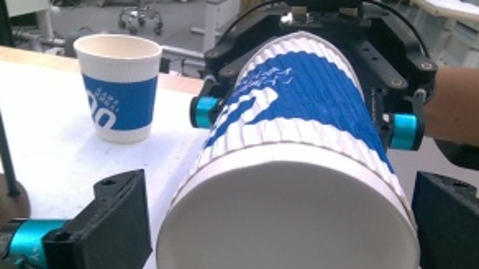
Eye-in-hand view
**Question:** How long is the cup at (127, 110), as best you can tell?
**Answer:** roughly 10.9 cm

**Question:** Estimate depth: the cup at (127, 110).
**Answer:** roughly 34.5 cm

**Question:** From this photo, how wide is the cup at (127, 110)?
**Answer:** roughly 6.3 cm

